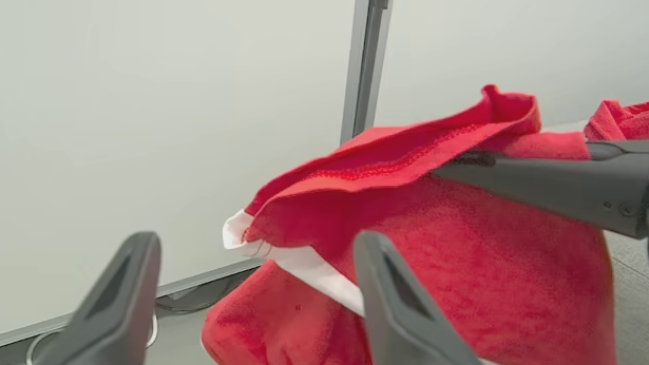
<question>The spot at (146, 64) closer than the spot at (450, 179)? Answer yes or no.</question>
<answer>no</answer>
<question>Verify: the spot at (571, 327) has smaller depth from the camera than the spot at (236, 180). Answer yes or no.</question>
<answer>yes</answer>
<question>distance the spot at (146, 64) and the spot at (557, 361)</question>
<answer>around 56 cm</answer>
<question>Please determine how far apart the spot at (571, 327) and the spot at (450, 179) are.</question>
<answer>around 7 cm</answer>
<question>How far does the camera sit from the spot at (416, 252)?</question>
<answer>around 20 cm</answer>
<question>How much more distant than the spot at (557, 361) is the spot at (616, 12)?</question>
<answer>around 94 cm</answer>
